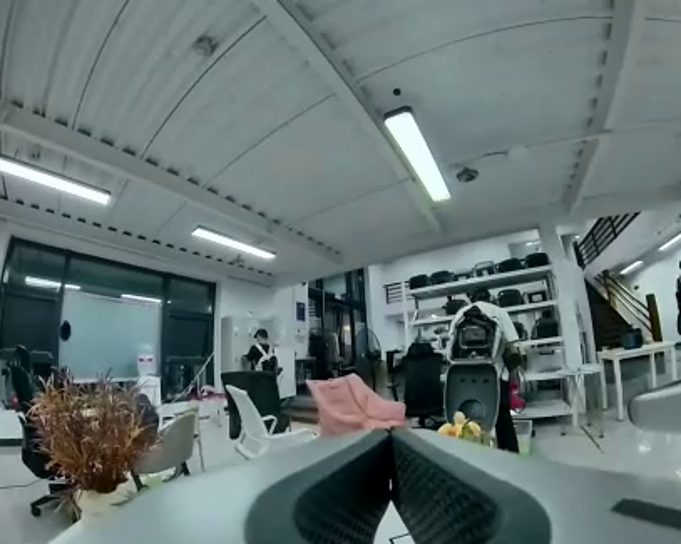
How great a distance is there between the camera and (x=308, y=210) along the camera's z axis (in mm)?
3190

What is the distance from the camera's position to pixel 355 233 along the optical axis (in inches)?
149.03

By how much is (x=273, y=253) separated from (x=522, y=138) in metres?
3.267

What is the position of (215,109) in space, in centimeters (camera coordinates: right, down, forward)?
(-99.5, -126.0, 176.3)

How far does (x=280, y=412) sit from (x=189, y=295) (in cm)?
308.3

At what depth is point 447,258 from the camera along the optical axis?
15.195 ft

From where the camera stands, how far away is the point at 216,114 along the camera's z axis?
1.804 meters

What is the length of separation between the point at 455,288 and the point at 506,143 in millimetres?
1804

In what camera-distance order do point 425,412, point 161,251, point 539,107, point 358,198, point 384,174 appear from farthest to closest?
1. point 161,251
2. point 358,198
3. point 384,174
4. point 425,412
5. point 539,107

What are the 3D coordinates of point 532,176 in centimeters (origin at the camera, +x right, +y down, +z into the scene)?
(217.5, -119.4, 235.8)

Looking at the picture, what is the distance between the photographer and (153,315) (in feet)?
11.917

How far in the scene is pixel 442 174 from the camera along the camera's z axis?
205.2 cm

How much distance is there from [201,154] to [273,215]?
1.212 meters

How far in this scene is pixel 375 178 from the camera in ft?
8.591

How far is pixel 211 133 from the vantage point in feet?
6.460

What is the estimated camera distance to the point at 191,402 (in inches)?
132.53

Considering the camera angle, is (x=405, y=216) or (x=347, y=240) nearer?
(x=405, y=216)

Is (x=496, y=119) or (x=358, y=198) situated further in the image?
(x=358, y=198)

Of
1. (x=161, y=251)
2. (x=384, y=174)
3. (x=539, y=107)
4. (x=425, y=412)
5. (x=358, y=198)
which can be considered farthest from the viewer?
(x=161, y=251)

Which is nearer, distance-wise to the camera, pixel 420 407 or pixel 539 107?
pixel 539 107

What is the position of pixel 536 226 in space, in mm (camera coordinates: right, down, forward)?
(2695, -718, 2883)

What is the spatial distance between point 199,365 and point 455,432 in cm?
467.9

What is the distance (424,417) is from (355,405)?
0.777 meters
